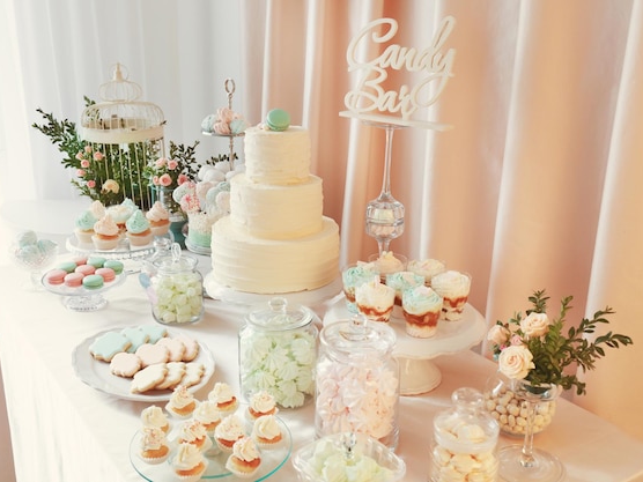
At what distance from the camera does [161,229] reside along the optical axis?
5.77ft

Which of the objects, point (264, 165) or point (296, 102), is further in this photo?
point (296, 102)

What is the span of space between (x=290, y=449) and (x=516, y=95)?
75 cm

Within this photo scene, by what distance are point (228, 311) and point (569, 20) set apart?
930 millimetres

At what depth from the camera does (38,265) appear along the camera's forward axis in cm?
159

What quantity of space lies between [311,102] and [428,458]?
1.04 m

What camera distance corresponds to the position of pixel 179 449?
36.2 inches

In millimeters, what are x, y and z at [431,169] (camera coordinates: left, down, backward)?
(-236, -154, -1416)

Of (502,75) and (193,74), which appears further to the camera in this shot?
(193,74)

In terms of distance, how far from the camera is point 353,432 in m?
0.88

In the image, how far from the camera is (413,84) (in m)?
1.57

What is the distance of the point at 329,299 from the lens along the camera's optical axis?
1.35 metres

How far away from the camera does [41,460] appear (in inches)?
54.4

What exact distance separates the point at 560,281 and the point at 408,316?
1.19 ft

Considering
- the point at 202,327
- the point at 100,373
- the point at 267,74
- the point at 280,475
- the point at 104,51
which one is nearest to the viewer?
the point at 280,475

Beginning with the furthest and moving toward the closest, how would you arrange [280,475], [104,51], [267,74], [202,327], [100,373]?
[104,51]
[267,74]
[202,327]
[100,373]
[280,475]

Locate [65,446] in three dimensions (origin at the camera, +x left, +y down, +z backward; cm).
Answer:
(47, 38, -121)

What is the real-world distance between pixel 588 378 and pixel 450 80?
64 centimetres

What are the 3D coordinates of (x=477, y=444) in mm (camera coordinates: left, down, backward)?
(-207, 270, -878)

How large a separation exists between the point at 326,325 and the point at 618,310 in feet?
1.62

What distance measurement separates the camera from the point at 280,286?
1.30 m

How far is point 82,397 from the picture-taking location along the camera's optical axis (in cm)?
118

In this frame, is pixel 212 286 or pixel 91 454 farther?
pixel 212 286
